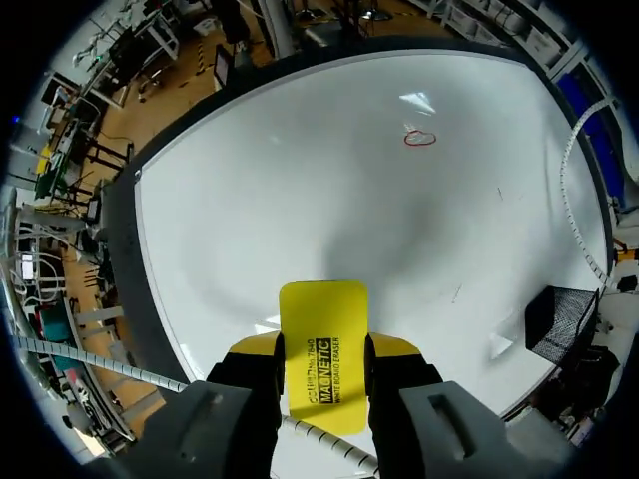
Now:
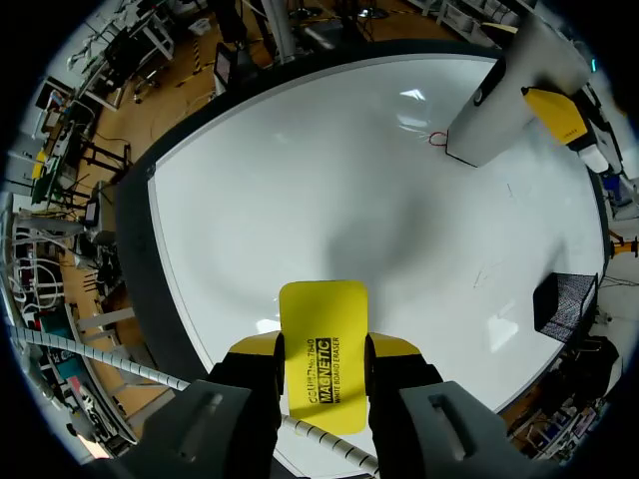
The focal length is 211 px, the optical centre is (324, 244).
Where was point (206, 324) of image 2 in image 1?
[182, 327]
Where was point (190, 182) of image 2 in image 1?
[170, 187]
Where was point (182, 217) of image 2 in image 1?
[162, 221]
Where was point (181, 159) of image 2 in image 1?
[163, 164]
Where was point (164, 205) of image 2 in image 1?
[148, 209]
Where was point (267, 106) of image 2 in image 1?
[243, 109]
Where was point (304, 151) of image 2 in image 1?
[274, 154]
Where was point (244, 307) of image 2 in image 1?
[215, 313]
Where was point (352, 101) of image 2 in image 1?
[329, 99]
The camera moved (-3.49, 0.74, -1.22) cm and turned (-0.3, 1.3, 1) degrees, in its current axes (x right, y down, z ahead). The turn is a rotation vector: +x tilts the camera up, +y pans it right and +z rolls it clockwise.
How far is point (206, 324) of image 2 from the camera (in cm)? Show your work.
Same point in image 1: (182, 327)
Lens distortion: too large to triangulate
Depth by eye ≈ 20.8 cm
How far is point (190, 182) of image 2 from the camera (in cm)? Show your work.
Same point in image 1: (170, 187)
Lens distortion: too large to triangulate
Depth by eye ≈ 21.7 cm
